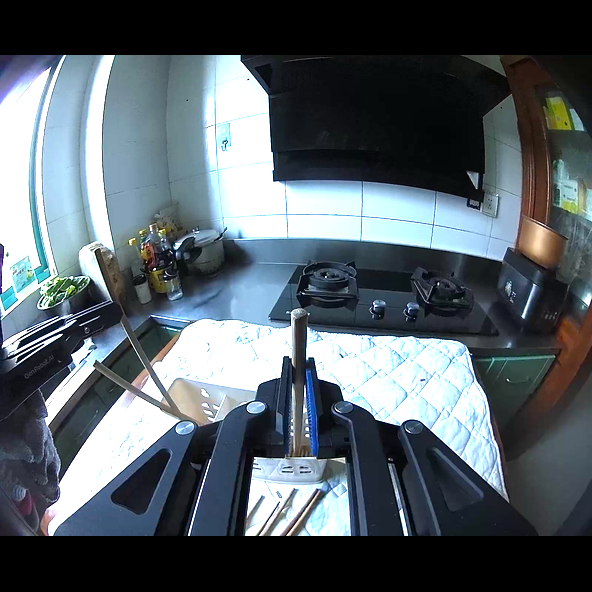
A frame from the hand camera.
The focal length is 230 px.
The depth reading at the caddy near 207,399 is 26.1cm.
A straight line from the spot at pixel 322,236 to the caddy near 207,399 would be 86.7cm long.
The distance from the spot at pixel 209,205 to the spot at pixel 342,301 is 81.0cm.
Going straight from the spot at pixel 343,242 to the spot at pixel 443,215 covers 48.0cm.
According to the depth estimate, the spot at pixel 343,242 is 94.1cm from the camera.
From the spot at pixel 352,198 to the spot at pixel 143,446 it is 103.9cm.
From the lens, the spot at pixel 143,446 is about 27.9cm away.
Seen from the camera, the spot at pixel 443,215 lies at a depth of 77.9cm.
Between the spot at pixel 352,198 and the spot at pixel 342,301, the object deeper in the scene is the spot at pixel 352,198.
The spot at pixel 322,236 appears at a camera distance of 97.6cm.
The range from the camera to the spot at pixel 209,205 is 100.3cm.
